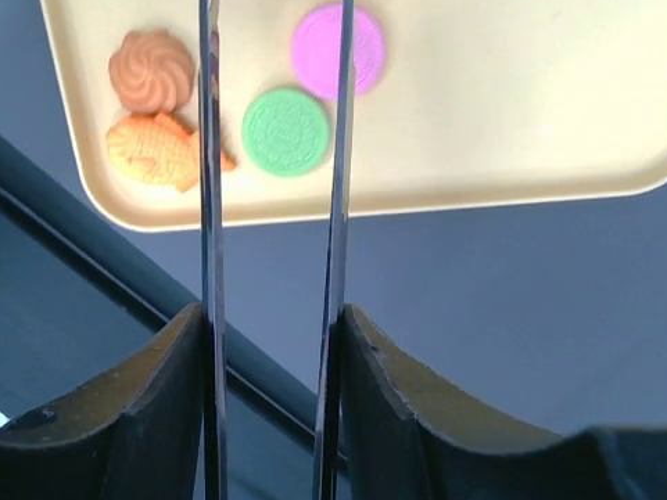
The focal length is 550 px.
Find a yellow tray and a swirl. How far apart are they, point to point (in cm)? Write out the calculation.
Yellow tray: pixel (556, 28), depth ≈ 25.1 cm
Swirl: pixel (153, 68), depth ≈ 25.8 cm
Gap across the image ≈ 19.0 cm
Depth gap = 25.8 - 25.1 = 0.7 cm
Straight-line distance = √(gap across the image² + depth gap²) = √(19.0² + 0.7²) = 19.0 cm
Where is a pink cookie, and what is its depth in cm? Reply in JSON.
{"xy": [316, 38], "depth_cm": 25.5}
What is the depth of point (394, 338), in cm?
31.4
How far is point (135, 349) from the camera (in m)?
0.328
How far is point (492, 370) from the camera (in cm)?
31.6
